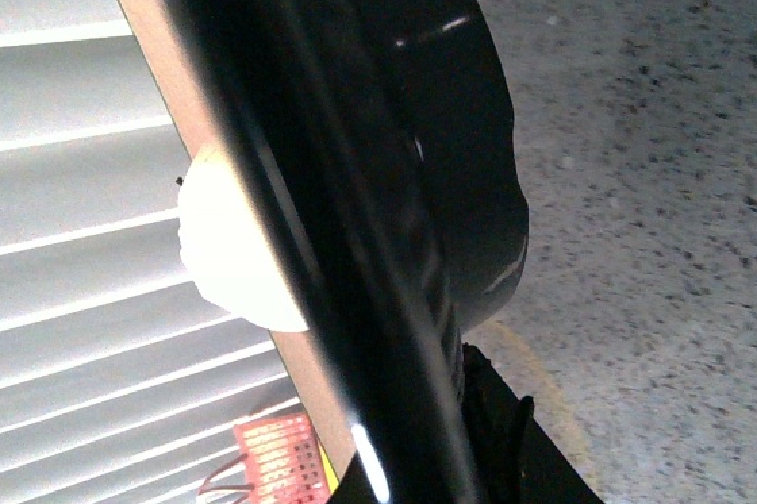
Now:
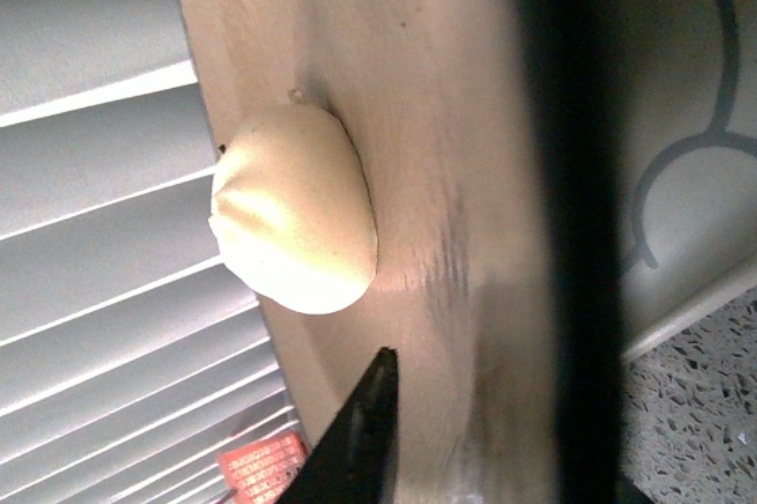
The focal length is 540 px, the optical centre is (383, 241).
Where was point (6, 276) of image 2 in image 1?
[89, 177]
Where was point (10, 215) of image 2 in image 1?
[104, 111]
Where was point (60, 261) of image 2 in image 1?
[130, 172]
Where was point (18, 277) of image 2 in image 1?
[97, 180]
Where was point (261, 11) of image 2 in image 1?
out of view
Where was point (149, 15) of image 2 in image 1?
out of view
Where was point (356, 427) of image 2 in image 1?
on the gripper
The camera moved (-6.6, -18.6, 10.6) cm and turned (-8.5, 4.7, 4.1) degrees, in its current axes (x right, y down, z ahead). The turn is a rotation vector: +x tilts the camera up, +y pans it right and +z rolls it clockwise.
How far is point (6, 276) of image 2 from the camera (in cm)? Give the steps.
Same point in image 1: (89, 177)
Lens distortion: small
Corrected for the turn = (89, 177) rotated by (8.5, -4.7, -4.1) degrees = (12, 113)
Shift in y = 113 - 276 = -163 px
Pixels from centre = 113 - 241 = -128 px
Depth = (focal length × move down - pixels from centre × move ahead) / shift = (540 × (-18.6) - (-128) × 10.6) / (-163) = (-10044 - (-1356.8)) / (-163) = -8687.2 / (-163) = 53.3 cm
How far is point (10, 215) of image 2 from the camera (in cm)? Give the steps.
Same point in image 1: (104, 111)
Lens distortion: small
Corrected for the turn = (104, 111) rotated by (8.5, -4.7, -4.1) degrees = (17, 38)
Shift in y = 38 - 215 = -177 px
Pixels from centre = 38 - 241 = -203 px
Depth = (focal length × move down - pixels from centre × move ahead) / shift = (540 × (-18.6) - (-203) × 10.6) / (-177) = (-10044 - (-2151.8)) / (-177) = -7892.2 / (-177) = 44.6 cm
